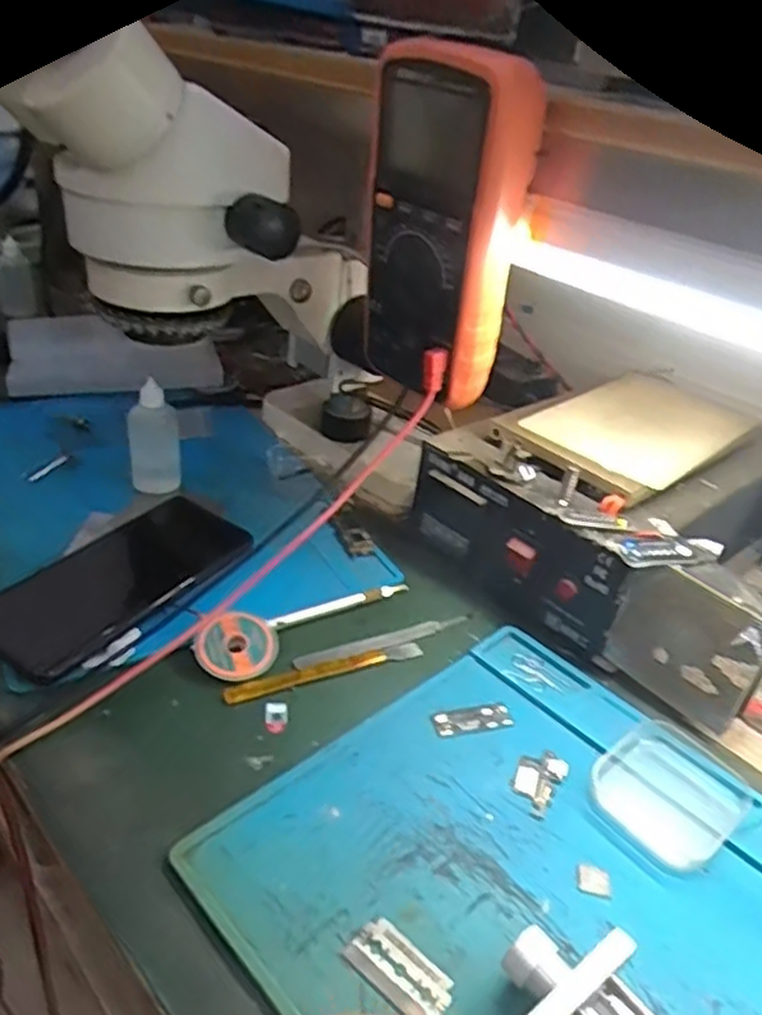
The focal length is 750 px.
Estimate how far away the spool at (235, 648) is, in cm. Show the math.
Endpoints: (191, 647), (279, 647)
Actual span: about 5.1 cm
Span in pixels = 279 - 191 = 88 px
Depth = focal length * actual span / span in pixels = 750 * 5.1 / 88 = 43.5 cm
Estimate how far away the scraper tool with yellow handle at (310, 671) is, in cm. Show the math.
Endpoints: (222, 699), (417, 647)
Actual span: about 11.7 cm
Span in pixels = sqrt((417 - 222)^2 + (699 - 647)^2) = 202 px
Depth = focal length * actual span / span in pixels = 750 * 11.7 / 202 = 43.4 cm
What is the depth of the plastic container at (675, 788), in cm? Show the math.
Endpoints: (616, 742), (736, 846)
Actual span: about 8.0 cm
Span in pixels = sqrt((736 - 616)^2 + (846 - 742)^2) = 159 px
Depth = focal length * actual span / span in pixels = 750 * 8.0 / 159 = 37.7 cm
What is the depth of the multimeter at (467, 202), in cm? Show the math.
Endpoints: (480, 45), (446, 406)
Actual span: about 20.1 cm
Span in pixels = sqrt((480 - 446)^2 + (406 - 45)^2) = 363 px
Depth = focal length * actual span / span in pixels = 750 * 20.1 / 363 = 41.5 cm
